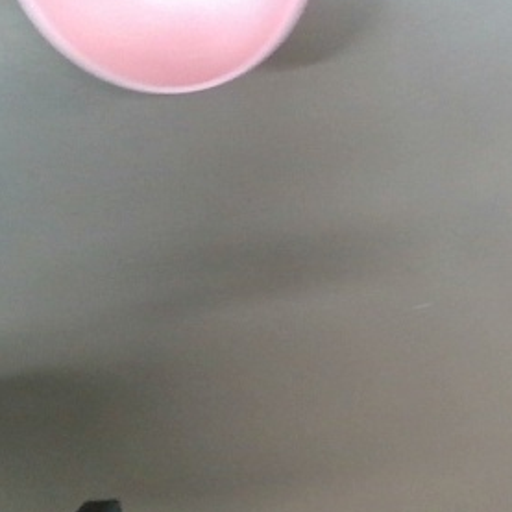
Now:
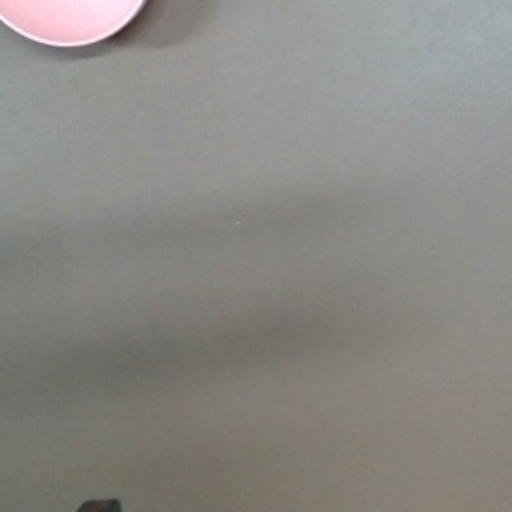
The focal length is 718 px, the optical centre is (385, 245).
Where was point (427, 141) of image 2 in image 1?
out of view
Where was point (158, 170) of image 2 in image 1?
[306, 240]
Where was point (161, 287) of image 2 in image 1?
[317, 390]
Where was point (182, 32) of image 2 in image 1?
[336, 40]
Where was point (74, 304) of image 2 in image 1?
[200, 415]
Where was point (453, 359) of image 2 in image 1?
out of view
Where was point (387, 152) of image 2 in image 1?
out of view
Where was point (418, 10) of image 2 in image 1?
out of view
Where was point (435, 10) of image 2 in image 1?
out of view
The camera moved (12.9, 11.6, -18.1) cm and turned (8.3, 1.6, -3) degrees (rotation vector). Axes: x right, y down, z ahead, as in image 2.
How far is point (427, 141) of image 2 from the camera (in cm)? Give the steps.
In image 1: out of view, so can't triangulate
Depth by eye ≈ 58.4 cm
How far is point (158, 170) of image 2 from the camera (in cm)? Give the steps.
In image 1: (306, 240)
Lens distortion: small
With the camera's turn undone = (306, 240) rotated by (-8.3, -1.6, 3) degrees = (282, 340)
Disparity in y = 340 − 170 = 170 px
Pixels from centre = 340 − 245 = 95 px
Depth = (focal length × move down − pixels from centre × move ahead) / disparity = (718 × 11.6 − 95 × (-18.1)) / 170 = (8328.8 − (-1719.5)) / 170 = 10048.3 / 170 = 59.1 cm
